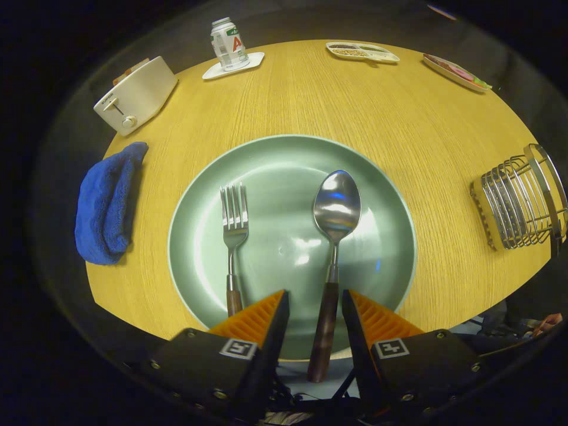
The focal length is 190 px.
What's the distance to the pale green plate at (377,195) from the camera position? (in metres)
0.133 metres

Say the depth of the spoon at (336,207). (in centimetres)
13.9 centimetres

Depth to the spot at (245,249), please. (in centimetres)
15.4 centimetres

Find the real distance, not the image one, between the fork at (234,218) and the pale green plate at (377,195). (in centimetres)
11.7 centimetres

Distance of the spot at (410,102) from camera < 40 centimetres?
Yes

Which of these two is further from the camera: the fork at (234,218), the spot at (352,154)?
The fork at (234,218)

